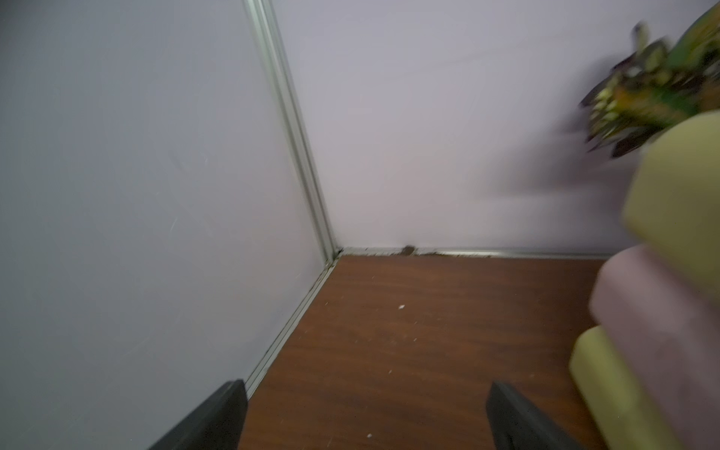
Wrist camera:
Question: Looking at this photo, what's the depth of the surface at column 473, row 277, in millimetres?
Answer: The camera is 415 millimetres from the surface at column 473, row 277.

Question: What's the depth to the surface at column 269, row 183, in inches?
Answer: Approximately 16.7 inches.

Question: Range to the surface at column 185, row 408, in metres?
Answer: 0.300 metres or so.

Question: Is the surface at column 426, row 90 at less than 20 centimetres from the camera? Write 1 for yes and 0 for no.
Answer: 0

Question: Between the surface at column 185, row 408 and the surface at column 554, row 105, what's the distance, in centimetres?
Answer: Somewhere around 60.2 centimetres.

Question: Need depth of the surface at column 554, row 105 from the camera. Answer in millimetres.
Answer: I'd say 351 millimetres.

